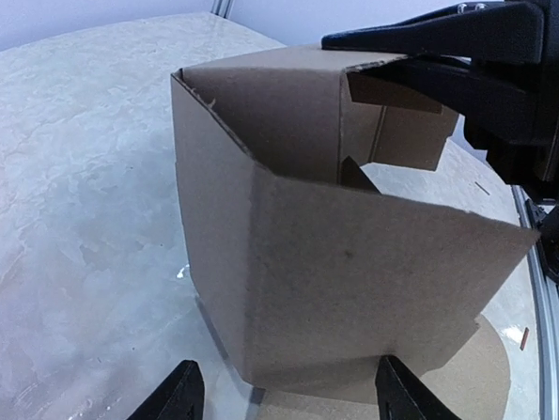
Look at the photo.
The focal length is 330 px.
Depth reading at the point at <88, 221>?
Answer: 18.8 centimetres
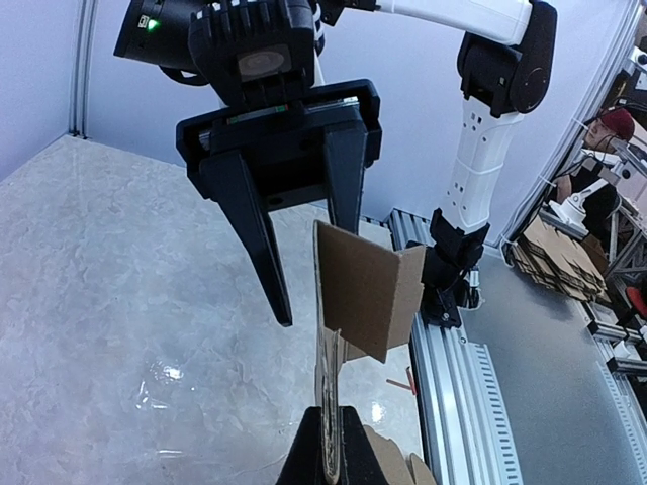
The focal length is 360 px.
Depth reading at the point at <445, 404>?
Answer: 40.9 centimetres
